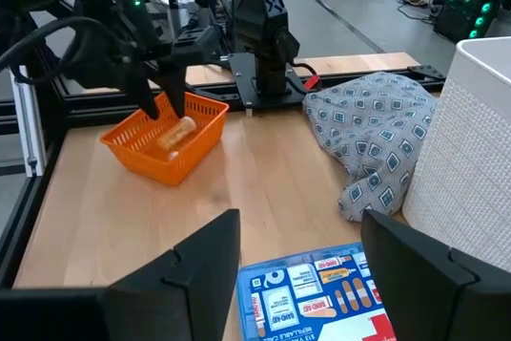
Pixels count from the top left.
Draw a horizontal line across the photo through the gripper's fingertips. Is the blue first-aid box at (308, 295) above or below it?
Below
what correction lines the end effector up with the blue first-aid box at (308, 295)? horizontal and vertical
Right: 0.7 in; down: 5.9 in
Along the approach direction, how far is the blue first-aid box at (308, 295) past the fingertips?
About 5.1 in
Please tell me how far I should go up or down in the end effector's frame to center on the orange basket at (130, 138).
Down: 2.1 in
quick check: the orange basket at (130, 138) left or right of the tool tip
Left
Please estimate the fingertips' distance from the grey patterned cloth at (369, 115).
About 15.7 in
